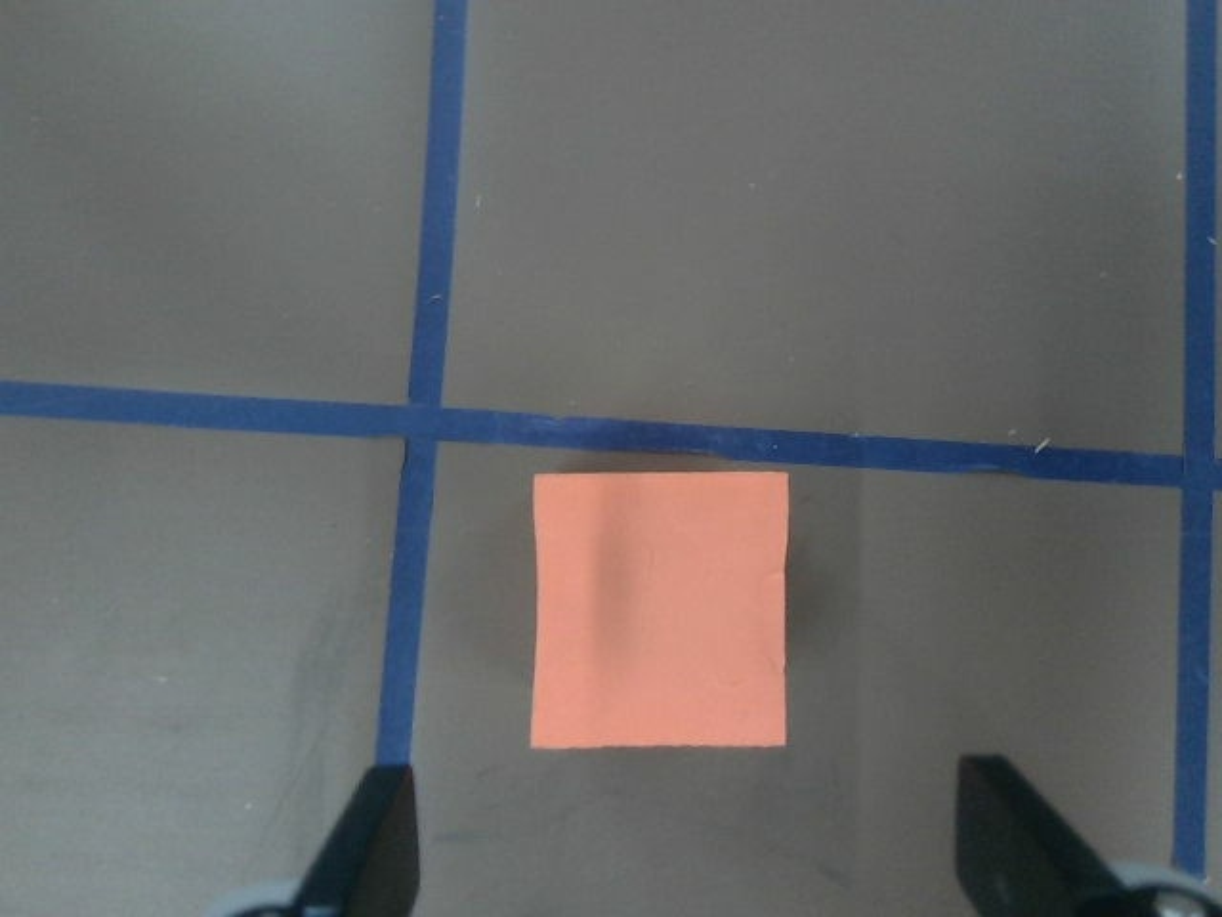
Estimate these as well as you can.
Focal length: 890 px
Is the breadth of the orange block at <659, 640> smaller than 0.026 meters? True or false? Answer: False.
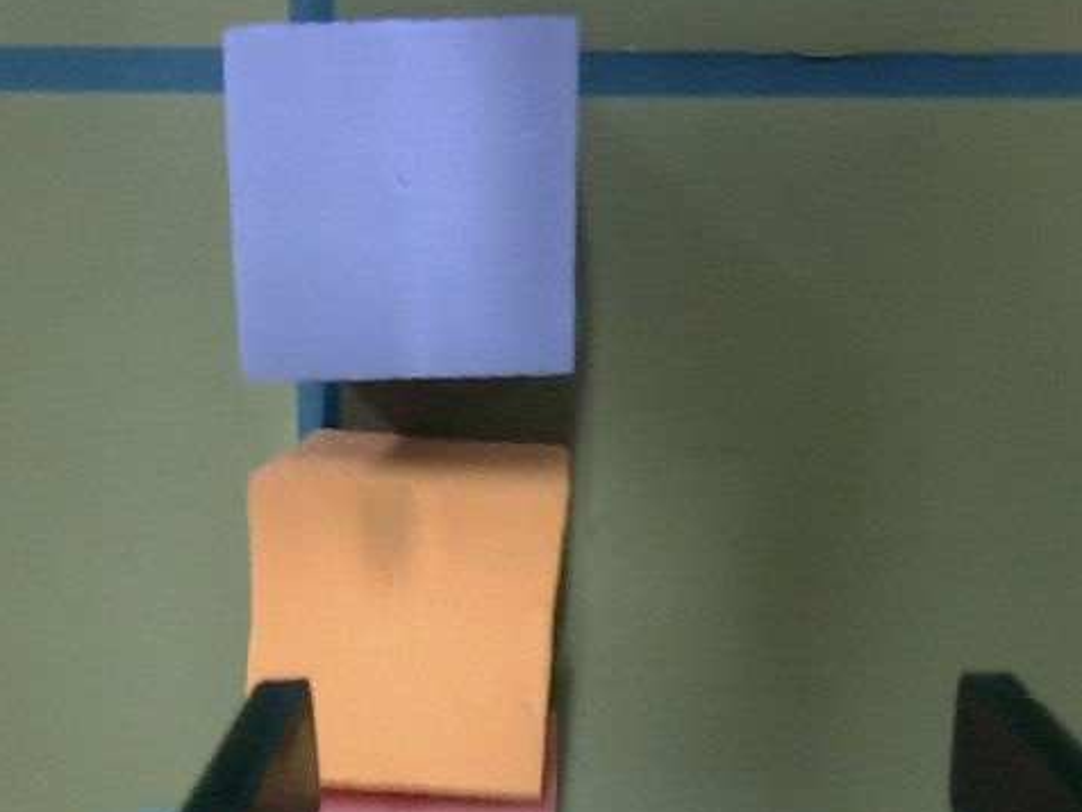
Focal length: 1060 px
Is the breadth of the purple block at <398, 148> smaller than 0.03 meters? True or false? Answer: False.
